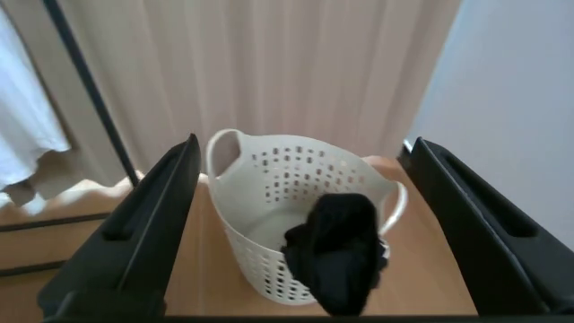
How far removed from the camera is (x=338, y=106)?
3.431 feet

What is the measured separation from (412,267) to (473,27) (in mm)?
732

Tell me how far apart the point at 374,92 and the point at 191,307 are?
2.910 feet

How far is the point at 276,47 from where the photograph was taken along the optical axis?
838 millimetres

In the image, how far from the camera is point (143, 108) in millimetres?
898

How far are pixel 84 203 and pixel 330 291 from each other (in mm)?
972

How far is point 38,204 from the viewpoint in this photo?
1027 mm

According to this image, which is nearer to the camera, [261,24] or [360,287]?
[360,287]

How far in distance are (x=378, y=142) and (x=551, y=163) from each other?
59.8 centimetres

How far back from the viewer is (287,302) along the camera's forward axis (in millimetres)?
786

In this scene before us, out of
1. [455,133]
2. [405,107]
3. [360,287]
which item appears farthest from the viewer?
[405,107]

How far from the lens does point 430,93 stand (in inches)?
40.72

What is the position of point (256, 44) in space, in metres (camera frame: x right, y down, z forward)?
(-0.079, -0.318, 0.805)

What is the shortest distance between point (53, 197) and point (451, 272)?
138.4cm

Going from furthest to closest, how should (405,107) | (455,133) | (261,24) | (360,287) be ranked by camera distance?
1. (405,107)
2. (455,133)
3. (261,24)
4. (360,287)

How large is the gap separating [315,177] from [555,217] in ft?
1.93

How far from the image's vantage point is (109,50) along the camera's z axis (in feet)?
2.46

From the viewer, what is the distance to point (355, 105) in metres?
1.05

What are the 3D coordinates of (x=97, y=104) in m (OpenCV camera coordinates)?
(-0.401, -0.120, 0.620)

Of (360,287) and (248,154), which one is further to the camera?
(248,154)

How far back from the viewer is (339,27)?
0.84 meters

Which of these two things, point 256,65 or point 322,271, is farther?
point 256,65

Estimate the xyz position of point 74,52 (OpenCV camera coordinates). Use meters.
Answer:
(-0.395, -0.202, 0.544)
